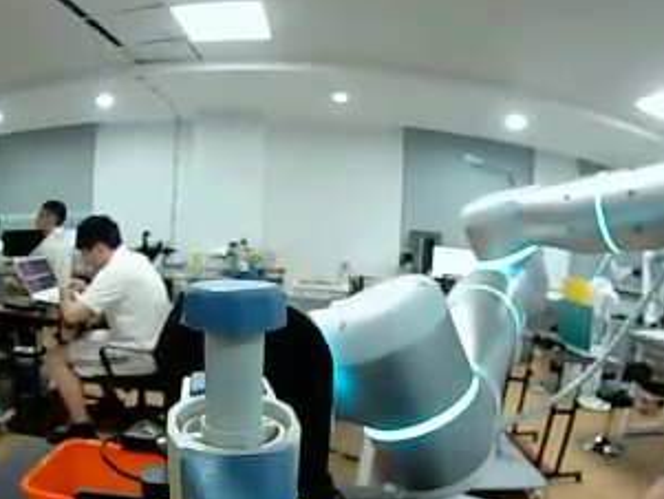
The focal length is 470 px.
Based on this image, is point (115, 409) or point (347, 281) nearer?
point (115, 409)

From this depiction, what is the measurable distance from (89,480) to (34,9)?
118.08 inches

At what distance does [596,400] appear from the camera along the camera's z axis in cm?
343.3

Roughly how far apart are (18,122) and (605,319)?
662.3 cm

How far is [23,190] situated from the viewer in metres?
5.165

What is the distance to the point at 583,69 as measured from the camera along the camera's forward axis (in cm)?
311.8

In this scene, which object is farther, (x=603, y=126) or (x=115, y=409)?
(x=603, y=126)

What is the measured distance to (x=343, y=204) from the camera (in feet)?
17.716

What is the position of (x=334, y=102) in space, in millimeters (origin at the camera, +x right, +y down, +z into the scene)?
(72, -1494, 4631)

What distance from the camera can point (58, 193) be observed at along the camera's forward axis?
521.4cm

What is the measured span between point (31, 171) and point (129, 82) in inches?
99.08

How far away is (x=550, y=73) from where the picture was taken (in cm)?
337.8

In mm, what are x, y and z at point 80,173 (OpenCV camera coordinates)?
(-3073, -1064, 5238)

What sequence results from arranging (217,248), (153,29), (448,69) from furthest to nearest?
(217,248) → (448,69) → (153,29)

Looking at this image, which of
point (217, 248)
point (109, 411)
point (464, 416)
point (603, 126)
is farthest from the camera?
point (217, 248)

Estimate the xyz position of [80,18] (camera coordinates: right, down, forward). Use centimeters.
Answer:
(-155.8, -165.3, 257.2)

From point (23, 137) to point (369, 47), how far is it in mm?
4629

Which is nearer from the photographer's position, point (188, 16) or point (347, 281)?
point (188, 16)

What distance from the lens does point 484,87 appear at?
3.810 m

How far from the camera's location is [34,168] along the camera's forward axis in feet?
16.965

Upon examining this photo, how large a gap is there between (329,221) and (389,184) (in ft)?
2.758

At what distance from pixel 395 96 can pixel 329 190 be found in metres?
1.494

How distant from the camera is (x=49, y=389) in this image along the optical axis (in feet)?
8.366
